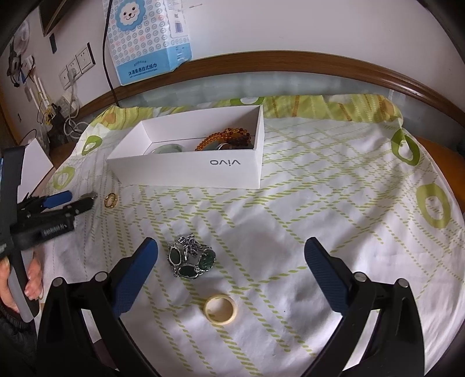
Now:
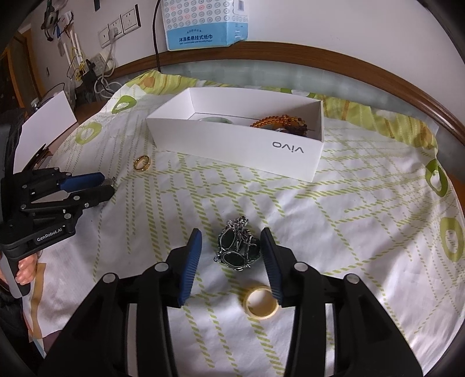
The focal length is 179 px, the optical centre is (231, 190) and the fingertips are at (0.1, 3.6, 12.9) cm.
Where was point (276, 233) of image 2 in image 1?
[227, 243]
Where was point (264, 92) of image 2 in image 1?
[207, 111]
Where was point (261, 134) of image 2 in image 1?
[200, 156]
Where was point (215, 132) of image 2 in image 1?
[164, 162]
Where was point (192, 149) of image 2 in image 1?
[150, 180]
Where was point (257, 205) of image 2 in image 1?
[208, 221]
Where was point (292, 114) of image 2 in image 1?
[236, 126]
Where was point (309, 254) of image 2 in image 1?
[261, 258]
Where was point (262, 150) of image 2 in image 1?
[204, 169]
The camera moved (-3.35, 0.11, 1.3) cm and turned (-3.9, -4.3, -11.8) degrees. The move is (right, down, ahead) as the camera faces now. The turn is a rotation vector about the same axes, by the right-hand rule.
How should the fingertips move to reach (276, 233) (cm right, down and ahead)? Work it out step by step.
Match in image 1: (227, 243)
Lens distortion: small
With the camera's turn undone = (227, 243) rotated by (3.9, 4.3, 11.8) degrees = (231, 229)
Disparity in x = 231 − 276 = -45 px
Pixels from centre = 231 − 231 = 0 px
Depth = (focal length × move right − pixels from centre × move ahead) / disparity = (179 × (-3.35) − 0 × 1.3) / (-45) = (-599.65 − 0) / (-45) = -599.65 / (-45) = 13.3 cm
Right of the camera ≈ 3.5 cm
Down from the camera ≈ 3.3 cm
From the fingertips = (right, down, depth) − fingertips = (3.5, 3.3, 13.3) − (0.1, 3.6, 12.9) = (3.4, -0.3, 0.4) cm
If I closed now, would that point be between the fingertips? maybe
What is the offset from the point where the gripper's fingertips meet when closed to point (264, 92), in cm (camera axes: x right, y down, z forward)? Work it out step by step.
Match in image 1: (207, 111)
Lens distortion: too large to triangulate
Depth ≈ 19.5 cm
Right of the camera ≈ 4.0 cm
Down from the camera ≈ -12.0 cm
From the fingertips = (right, down, depth) − fingertips = (4.0, -12.0, 19.5) − (0.1, 3.6, 12.9) = (3.9, -15.6, 6.6) cm
If I closed now, would that point be between the fingertips? no
